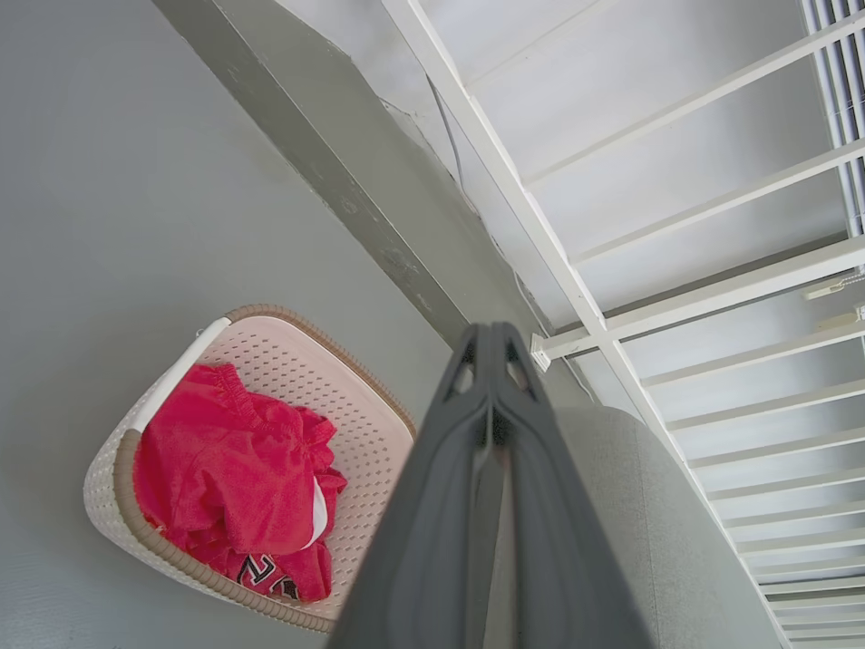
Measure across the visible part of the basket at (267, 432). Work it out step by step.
True size ≈ 23.1 cm
Opposite edges: (190, 587), (318, 331)
Size in pixels = √((318 - 190)² + (587 - 331)²) = 286 px
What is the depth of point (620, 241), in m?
0.828
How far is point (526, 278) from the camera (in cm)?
110.3
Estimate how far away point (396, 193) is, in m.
0.763
